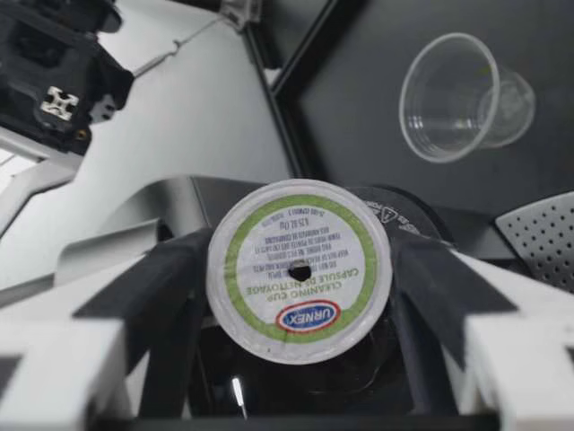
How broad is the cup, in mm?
approximately 95 mm
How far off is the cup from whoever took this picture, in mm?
approximately 478 mm
